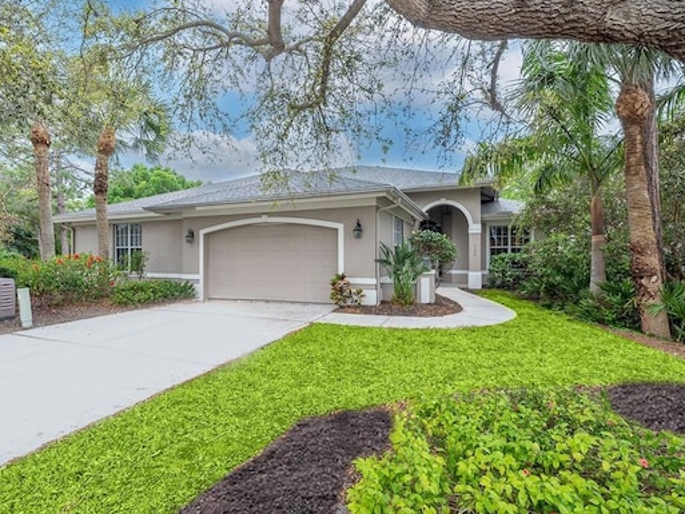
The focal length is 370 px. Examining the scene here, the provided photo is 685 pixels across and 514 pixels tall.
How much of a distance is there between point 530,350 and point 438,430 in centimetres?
419

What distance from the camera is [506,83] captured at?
6182mm

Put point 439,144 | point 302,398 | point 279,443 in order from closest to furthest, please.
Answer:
1. point 279,443
2. point 302,398
3. point 439,144

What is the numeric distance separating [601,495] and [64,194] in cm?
2841

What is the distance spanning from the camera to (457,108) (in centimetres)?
560

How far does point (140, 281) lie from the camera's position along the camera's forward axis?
38.6 feet

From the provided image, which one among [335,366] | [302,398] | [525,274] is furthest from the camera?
[525,274]

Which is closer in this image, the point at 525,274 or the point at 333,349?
the point at 333,349

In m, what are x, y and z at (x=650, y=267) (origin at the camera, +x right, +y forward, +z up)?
(5.83, 7.14, -0.20)

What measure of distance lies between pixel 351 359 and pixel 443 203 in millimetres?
10543

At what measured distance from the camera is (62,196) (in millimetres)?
20122

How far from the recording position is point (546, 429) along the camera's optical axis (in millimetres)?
2105

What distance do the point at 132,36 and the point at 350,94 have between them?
3.11 meters

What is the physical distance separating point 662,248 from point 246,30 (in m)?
9.06

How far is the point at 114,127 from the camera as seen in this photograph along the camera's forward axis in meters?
6.28

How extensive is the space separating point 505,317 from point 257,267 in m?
6.72

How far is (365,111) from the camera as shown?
237 inches

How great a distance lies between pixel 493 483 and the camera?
136 centimetres

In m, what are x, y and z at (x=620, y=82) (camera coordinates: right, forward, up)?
(5.09, 6.91, 3.21)

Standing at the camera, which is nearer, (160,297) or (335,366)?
(335,366)

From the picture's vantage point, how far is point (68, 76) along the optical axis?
17.1ft

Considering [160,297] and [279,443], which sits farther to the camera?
[160,297]

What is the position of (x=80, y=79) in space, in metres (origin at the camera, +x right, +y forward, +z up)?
(-3.74, 5.12, 2.53)
